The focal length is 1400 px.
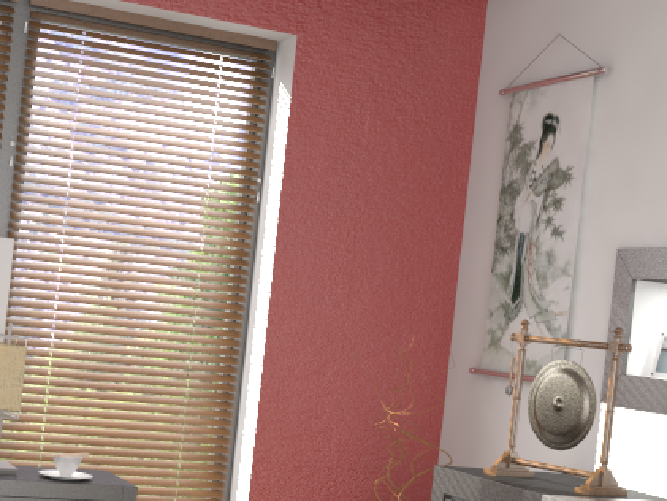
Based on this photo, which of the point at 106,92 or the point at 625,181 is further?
the point at 106,92

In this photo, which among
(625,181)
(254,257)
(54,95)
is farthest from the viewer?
(254,257)

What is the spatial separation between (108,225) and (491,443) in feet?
5.44

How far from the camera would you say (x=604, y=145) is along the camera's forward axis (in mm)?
4845

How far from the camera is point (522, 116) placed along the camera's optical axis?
17.5 ft

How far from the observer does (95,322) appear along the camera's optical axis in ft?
17.2

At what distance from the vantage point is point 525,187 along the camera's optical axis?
17.2ft

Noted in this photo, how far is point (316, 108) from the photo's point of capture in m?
5.43

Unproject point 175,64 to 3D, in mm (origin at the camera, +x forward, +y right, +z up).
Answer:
(5455, -609, 711)

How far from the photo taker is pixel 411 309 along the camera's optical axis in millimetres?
5588

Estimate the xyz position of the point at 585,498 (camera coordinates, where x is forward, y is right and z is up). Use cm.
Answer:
(390, 71, -69)

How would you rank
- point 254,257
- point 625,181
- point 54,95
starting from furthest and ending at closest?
point 254,257
point 54,95
point 625,181

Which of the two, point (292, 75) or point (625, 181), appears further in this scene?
point (292, 75)

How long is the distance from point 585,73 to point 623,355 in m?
1.04

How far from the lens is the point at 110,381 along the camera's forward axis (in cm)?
526

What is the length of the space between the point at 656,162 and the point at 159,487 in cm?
226

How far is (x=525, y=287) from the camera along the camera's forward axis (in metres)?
5.16

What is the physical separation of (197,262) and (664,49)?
195 cm

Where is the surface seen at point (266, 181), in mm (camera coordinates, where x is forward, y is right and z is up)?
(5518, -260, 267)

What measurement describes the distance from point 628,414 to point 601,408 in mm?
151

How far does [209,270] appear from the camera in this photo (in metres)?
5.43

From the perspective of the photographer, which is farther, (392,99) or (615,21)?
(392,99)

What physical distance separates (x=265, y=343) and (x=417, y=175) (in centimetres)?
92
